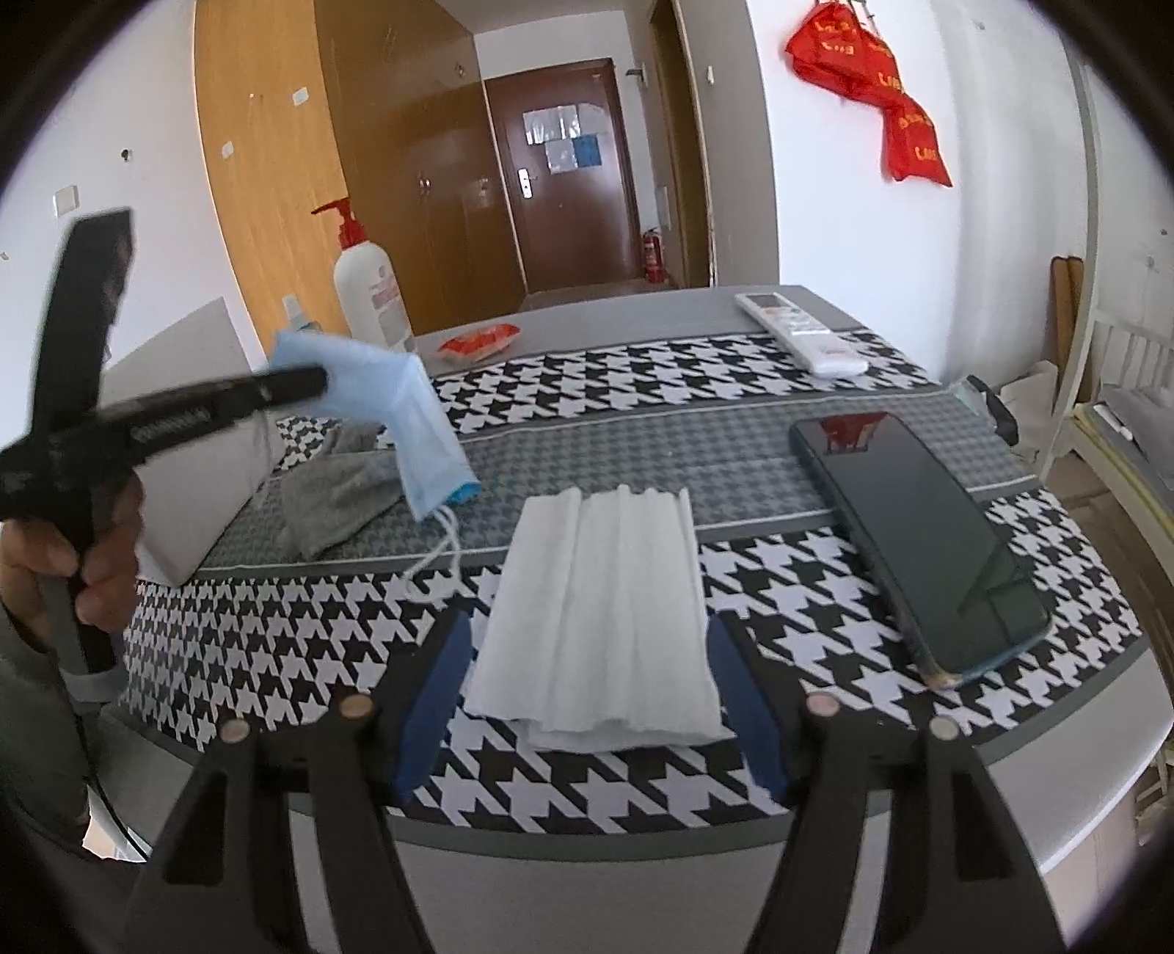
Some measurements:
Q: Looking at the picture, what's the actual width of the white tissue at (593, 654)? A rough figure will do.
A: Maybe 0.08 m.
